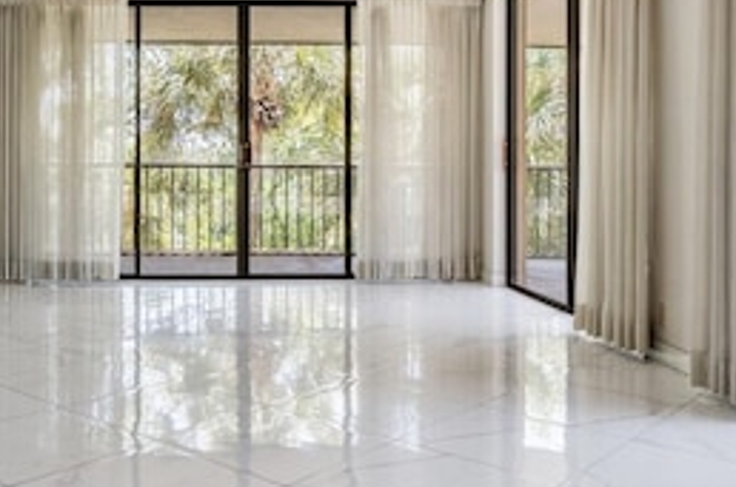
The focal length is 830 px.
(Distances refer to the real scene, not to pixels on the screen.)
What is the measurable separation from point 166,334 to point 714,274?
2.76m

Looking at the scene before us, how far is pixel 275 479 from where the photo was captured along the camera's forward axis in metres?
2.61

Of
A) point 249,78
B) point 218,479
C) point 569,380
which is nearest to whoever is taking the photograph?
point 218,479

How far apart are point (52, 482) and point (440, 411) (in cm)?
154

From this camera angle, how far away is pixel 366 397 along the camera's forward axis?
360 centimetres

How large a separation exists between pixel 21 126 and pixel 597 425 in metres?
5.03

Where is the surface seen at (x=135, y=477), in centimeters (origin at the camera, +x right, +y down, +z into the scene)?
(-72, 71, 257)

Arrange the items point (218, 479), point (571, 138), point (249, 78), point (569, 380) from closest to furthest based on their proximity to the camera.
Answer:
point (218, 479), point (569, 380), point (571, 138), point (249, 78)

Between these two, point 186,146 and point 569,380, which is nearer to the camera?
point 569,380

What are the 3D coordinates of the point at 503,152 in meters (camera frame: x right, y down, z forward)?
(1.04, -0.75, 6.81)

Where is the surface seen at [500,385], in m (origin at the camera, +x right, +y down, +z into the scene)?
(0.55, 0.61, 3.85)

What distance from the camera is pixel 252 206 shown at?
24.7 feet

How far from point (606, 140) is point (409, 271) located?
2616mm

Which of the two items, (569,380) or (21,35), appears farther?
(21,35)

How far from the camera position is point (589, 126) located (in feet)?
15.9

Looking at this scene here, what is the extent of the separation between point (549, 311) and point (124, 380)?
310 centimetres

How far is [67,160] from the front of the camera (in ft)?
21.2

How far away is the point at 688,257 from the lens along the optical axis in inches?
163

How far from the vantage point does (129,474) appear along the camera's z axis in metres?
2.59

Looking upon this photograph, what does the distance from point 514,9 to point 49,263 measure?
166 inches

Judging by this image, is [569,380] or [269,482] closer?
[269,482]

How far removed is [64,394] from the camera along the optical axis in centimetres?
344

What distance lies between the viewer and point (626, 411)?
354 centimetres
